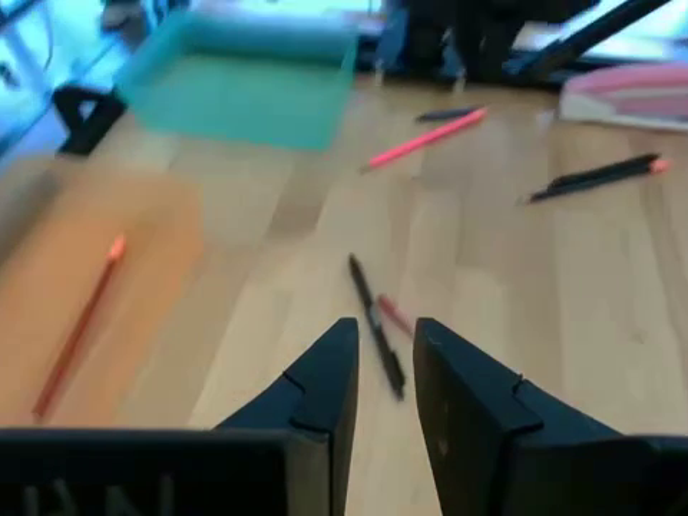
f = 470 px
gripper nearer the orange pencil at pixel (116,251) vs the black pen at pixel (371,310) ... The black pen
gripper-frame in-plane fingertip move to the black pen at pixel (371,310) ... Right: 0.5 inches / down: 4.8 inches
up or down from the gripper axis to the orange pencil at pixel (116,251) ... Down
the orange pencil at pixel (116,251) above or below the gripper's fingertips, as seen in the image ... Above
